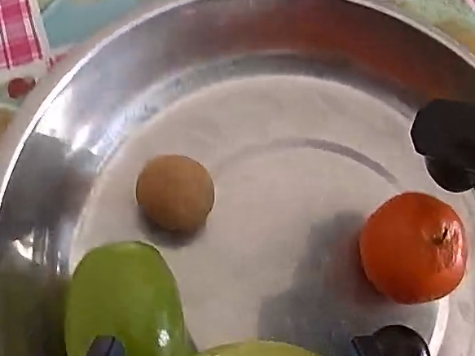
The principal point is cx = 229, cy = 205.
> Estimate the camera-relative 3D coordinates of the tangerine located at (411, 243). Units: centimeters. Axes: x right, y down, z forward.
6.0, 0.8, 16.0
